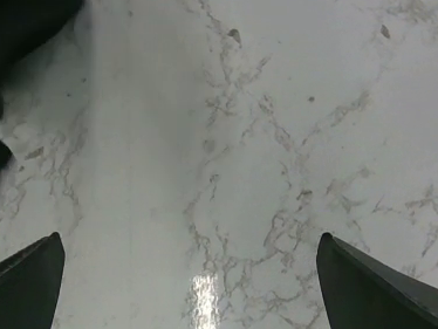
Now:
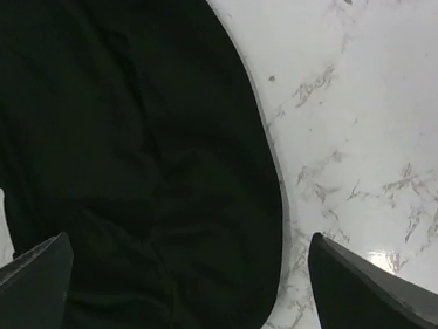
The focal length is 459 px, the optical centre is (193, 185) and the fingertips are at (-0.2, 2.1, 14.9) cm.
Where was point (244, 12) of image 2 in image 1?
[291, 39]
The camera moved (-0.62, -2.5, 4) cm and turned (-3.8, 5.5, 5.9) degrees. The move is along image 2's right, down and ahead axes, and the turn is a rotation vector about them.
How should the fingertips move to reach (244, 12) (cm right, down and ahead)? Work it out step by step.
In image 1: (291, 39)
Lens distortion: small, but there's too little parallax to triangulate reliably
Depth by eye ≈ 36.0 cm
Right of the camera = (x − centre x) × depth / focal length = (244 − 193) × 36.0 / 459 = 4.0 cm
Down from the camera = (y − centre y) × depth / focal length = (12 − 185) × 36.0 / 459 = -13.6 cm
From the fingertips = (right, down, depth) − fingertips = (4.0, -13.6, 36.0) − (-0.2, 2.1, 14.9) = (4.2, -15.7, 21.1) cm
Between the fingers? no
